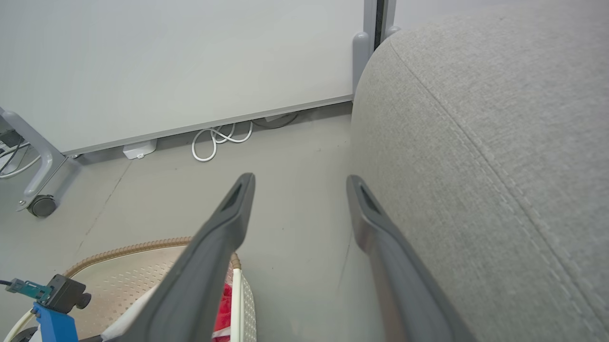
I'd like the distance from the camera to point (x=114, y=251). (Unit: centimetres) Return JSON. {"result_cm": 34.0}
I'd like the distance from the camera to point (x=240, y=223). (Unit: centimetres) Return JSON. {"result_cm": 8.4}
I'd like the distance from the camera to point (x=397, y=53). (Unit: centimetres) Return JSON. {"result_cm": 25.7}
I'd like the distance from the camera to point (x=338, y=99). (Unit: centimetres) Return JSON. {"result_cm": 68.2}
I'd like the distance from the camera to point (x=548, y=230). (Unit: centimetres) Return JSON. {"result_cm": 10.4}
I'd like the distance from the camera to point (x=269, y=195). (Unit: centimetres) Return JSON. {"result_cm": 57.3}
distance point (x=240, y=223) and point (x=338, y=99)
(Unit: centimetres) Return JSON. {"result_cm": 65.2}
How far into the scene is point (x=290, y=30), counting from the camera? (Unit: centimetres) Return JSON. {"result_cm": 53.2}
